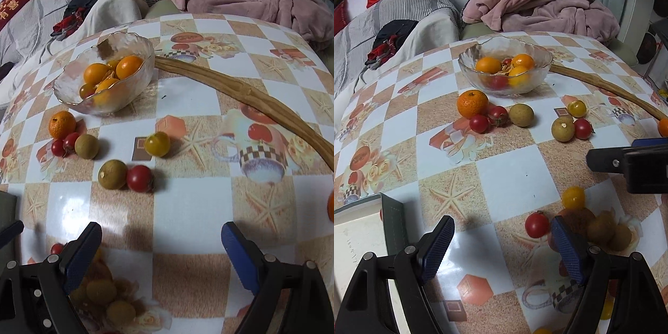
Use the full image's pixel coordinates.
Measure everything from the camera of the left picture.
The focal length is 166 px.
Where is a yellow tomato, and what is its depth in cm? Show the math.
Location: (157, 144)
Edges: (145, 151), (170, 139)
Size in pixels = sqrt((170 - 145)^2 + (151 - 139)^2) = 28 px
Physical size ≈ 2.3 cm
Distance from the camera = focal length * physical size / size in pixels = 166 * 2.3 / 28 = 13.6 cm
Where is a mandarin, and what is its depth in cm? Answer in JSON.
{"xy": [62, 128], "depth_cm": 15.9}
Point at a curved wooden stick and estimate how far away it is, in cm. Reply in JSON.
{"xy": [259, 101], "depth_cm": 13.4}
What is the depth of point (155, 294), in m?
0.119
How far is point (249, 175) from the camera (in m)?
0.129
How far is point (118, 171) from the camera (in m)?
0.131
